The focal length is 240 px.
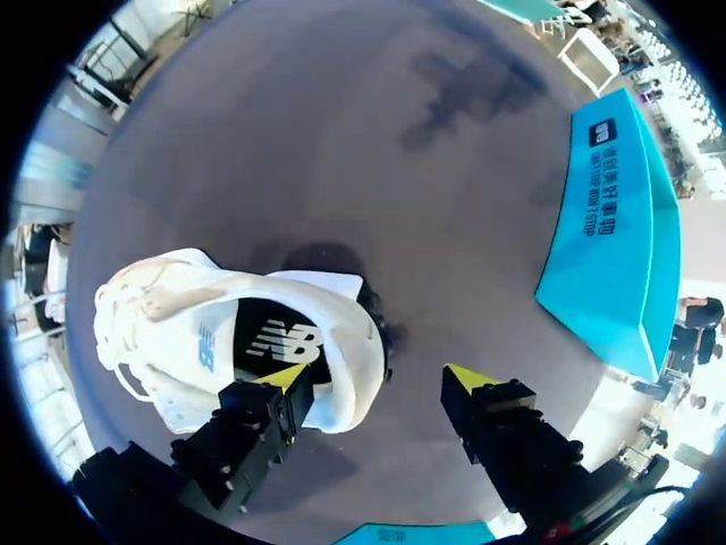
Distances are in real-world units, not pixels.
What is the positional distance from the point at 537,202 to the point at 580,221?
59 millimetres

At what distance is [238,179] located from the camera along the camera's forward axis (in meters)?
0.176

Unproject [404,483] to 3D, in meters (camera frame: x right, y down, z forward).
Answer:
(0.033, 0.263, 0.224)

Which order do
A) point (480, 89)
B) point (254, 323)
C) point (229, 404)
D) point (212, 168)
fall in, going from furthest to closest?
point (480, 89)
point (212, 168)
point (254, 323)
point (229, 404)

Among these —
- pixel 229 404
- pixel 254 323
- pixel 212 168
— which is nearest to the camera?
pixel 229 404

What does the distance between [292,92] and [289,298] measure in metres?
0.215

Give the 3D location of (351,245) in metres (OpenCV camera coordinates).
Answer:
(-0.023, -0.028, 0.197)

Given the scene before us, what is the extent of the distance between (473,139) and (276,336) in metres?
0.263

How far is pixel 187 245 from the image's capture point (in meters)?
0.171

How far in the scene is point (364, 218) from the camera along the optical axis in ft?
0.648

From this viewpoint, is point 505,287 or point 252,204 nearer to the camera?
point 252,204

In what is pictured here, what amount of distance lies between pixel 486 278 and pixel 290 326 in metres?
0.181

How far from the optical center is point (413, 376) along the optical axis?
0.700 ft

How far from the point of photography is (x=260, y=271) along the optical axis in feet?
0.607

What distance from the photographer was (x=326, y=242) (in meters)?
0.193

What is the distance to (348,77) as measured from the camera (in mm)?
185

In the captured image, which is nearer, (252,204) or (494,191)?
(252,204)

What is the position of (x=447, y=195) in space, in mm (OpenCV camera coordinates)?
(64, -78, 208)

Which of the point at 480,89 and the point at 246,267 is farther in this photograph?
the point at 480,89

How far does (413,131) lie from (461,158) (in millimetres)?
55

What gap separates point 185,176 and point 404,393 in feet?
1.016

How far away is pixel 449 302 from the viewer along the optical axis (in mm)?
214

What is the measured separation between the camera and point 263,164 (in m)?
0.179
